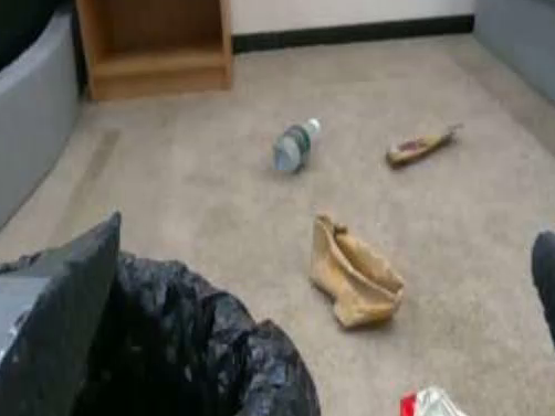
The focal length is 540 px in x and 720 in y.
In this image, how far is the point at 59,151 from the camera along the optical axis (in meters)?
1.239

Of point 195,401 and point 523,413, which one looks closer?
point 195,401

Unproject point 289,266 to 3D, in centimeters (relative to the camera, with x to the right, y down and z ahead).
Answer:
(2.0, 7.1, 86.7)

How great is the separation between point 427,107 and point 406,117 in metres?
0.081

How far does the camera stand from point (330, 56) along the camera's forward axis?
1740 millimetres

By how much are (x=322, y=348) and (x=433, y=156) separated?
1.857 ft

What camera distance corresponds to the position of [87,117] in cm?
144.9

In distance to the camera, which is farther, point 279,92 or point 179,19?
point 179,19

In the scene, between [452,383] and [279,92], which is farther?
[279,92]

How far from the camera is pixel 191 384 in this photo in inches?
12.67

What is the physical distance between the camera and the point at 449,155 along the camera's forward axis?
1153mm

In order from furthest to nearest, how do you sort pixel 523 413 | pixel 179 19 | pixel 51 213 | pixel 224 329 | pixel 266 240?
pixel 179 19 → pixel 51 213 → pixel 266 240 → pixel 523 413 → pixel 224 329

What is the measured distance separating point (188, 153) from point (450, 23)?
109.4 centimetres

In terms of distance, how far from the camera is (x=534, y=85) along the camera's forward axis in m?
1.424

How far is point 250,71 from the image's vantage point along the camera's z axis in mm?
1684

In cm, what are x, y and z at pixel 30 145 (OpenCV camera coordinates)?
(-50.3, -9.6, 111.4)

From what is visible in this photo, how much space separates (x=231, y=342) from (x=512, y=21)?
1493mm

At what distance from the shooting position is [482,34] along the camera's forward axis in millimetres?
1766

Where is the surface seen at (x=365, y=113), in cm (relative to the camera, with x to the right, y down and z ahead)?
(22.1, -17.8, 136.0)

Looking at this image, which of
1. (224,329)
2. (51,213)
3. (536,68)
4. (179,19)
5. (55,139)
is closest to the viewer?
(224,329)

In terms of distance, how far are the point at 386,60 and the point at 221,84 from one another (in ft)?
1.694

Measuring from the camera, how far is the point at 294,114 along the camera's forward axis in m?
1.386

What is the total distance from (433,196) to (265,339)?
80.6cm
